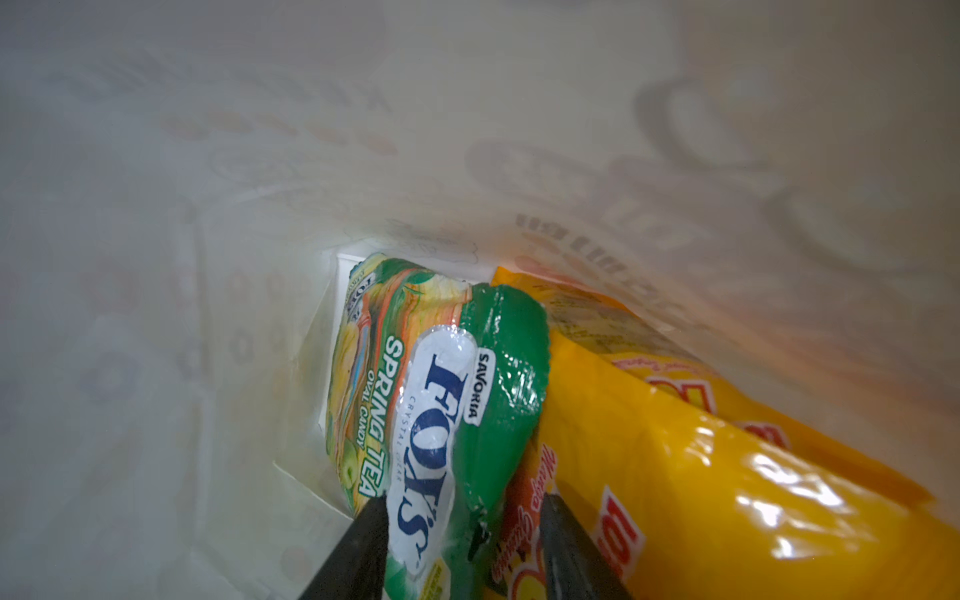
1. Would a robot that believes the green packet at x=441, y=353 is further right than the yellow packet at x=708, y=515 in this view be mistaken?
yes
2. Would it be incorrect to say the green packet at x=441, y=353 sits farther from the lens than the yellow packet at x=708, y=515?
no
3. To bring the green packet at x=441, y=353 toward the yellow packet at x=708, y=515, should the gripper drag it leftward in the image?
no
